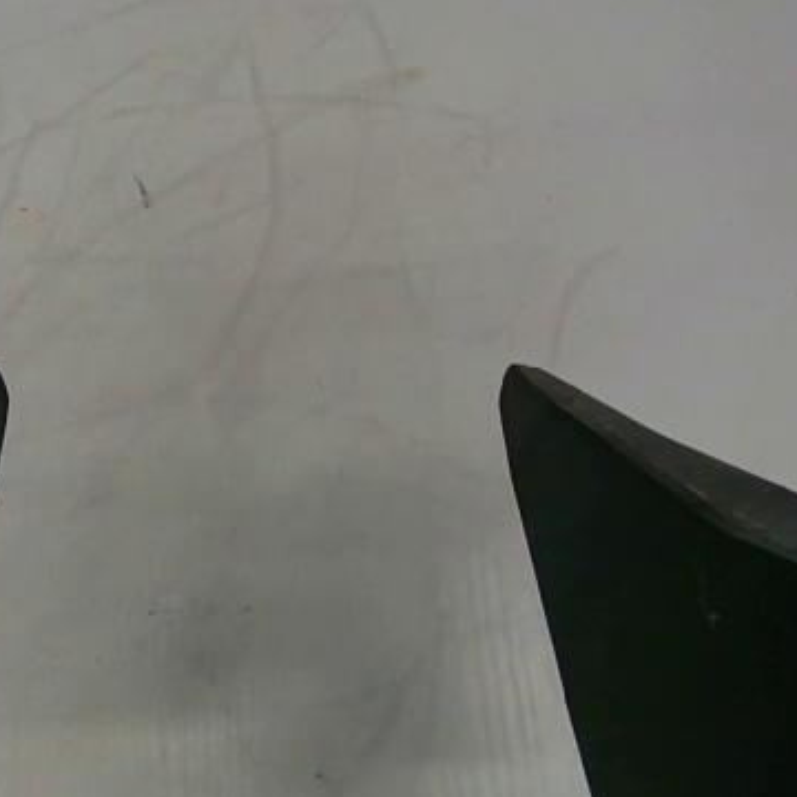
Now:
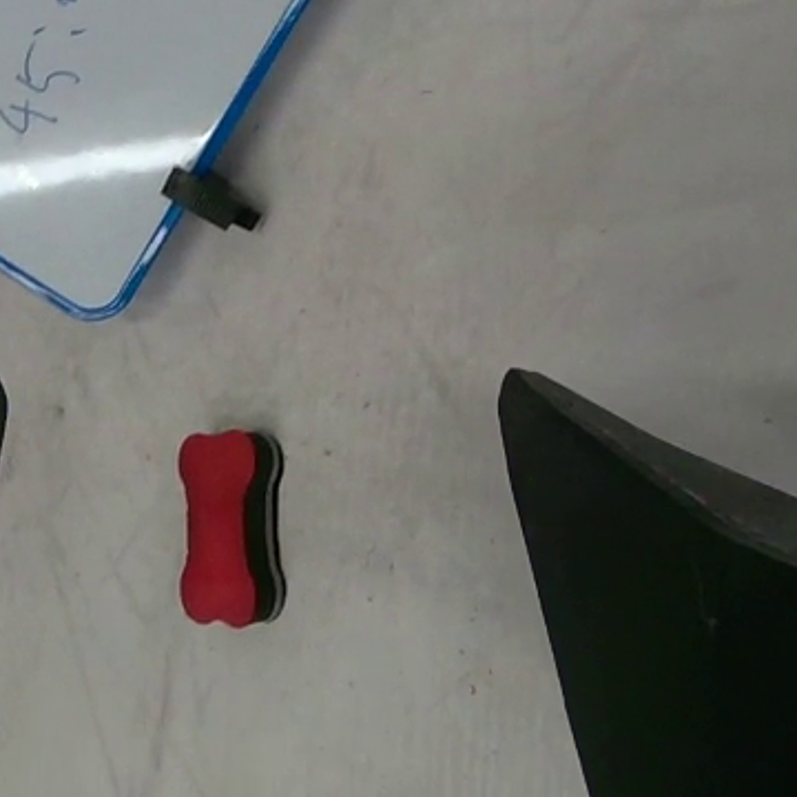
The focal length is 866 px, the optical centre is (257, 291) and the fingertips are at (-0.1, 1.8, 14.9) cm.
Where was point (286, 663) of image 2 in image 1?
out of view
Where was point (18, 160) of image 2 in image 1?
out of view
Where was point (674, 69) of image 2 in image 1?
[62, 306]
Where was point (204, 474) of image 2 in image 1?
out of view
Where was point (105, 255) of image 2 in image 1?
out of view
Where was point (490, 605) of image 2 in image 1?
out of view
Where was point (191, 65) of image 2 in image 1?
out of view
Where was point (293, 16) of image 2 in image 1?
out of view
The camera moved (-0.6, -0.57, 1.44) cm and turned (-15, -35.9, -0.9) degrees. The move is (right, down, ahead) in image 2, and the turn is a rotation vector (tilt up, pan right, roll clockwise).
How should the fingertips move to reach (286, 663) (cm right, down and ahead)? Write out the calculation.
Same point in image 1: out of view, so can't triangulate
Estimated depth ≈ 31.8 cm
Right of the camera = (x − centre x) × depth / focal length = (286 − 257) × 31.8 / 866 = 1.1 cm
Down from the camera = (y − centre y) × depth / focal length = (663 − 291) × 31.8 / 866 = 13.7 cm
From the fingertips = (right, down, depth) − fingertips = (1.1, 13.7, 31.8) − (-0.1, 1.8, 14.9) = (1.2, 11.9, 16.9) cm
If I closed now, would that point be between the fingertips? no
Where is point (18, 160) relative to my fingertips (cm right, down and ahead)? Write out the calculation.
Same point in image 1: out of view, so can't triangulate
Estimated depth ≈ 36.4 cm
Right of the camera = (x − centre x) × depth / focal length = (18 − 257) × 36.4 / 866 = -10.0 cm
Down from the camera = (y − centre y) × depth / focal length = (160 − 291) × 36.4 / 866 = -5.5 cm
From the fingertips = (right, down, depth) − fingertips = (-10.0, -5.5, 36.4) − (-0.1, 1.8, 14.9) = (-9.9, -7.3, 21.5) cm
If I closed now, would that point be between the fingertips? no
